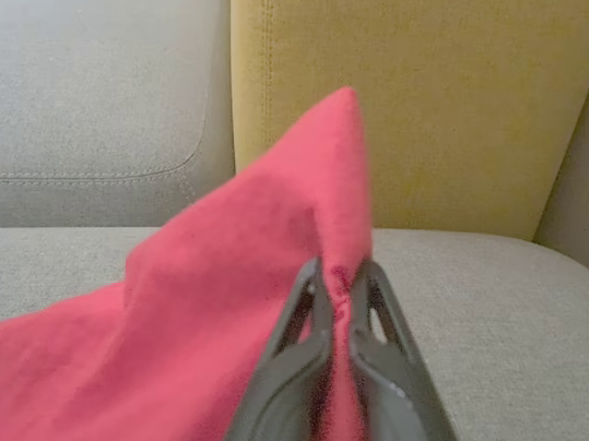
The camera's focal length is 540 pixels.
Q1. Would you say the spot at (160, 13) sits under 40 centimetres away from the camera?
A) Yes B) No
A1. B

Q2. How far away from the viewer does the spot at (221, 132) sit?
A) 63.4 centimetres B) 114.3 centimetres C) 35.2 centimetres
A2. A

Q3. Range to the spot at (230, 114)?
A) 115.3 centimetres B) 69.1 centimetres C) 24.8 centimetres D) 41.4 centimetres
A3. B

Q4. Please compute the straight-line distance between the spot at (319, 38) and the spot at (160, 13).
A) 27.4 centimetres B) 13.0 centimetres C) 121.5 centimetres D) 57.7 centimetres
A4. D

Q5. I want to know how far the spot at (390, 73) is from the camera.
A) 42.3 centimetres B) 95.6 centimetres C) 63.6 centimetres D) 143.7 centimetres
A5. A

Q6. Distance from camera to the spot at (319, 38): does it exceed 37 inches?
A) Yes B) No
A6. B

